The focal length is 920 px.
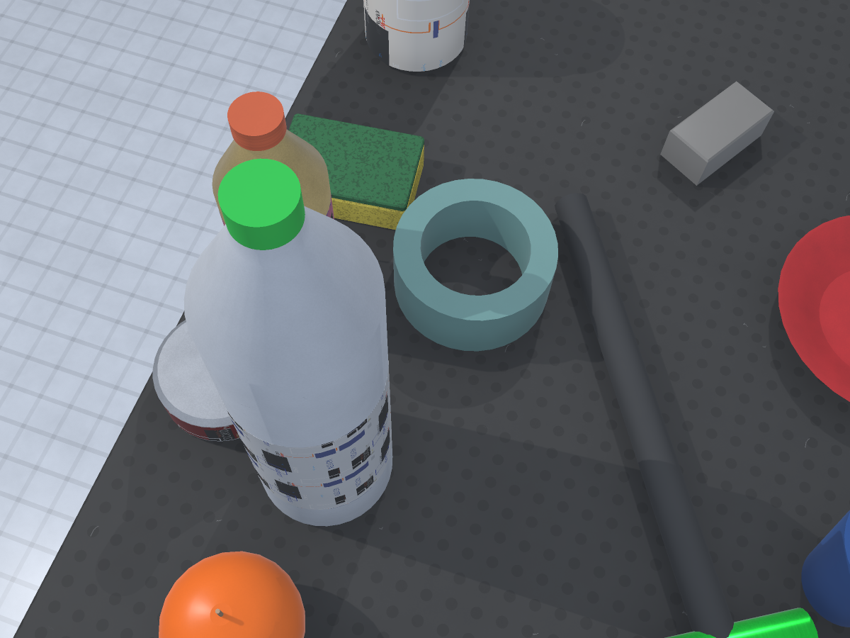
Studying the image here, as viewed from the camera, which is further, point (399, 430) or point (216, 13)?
point (216, 13)

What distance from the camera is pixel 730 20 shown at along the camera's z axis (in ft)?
2.61

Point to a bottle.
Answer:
(296, 345)

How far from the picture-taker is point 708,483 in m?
0.61

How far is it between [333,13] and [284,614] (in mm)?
1466

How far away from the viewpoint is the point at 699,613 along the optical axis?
0.55 m

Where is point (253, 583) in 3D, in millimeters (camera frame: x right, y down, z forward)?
(-94, 146, 508)

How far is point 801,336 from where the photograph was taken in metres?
0.64

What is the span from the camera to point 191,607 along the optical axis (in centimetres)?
49.9

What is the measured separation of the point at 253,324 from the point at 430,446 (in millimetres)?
274

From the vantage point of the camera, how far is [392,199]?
2.189ft

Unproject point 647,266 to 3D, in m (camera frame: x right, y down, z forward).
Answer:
(0.165, -0.039, 0.685)

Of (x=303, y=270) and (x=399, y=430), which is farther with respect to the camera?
(x=399, y=430)

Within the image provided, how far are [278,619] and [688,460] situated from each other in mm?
289

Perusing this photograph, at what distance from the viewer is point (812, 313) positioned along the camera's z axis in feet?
2.17

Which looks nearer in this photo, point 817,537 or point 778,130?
point 817,537

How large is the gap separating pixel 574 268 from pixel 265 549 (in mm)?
291

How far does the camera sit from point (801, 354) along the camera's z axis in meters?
0.63
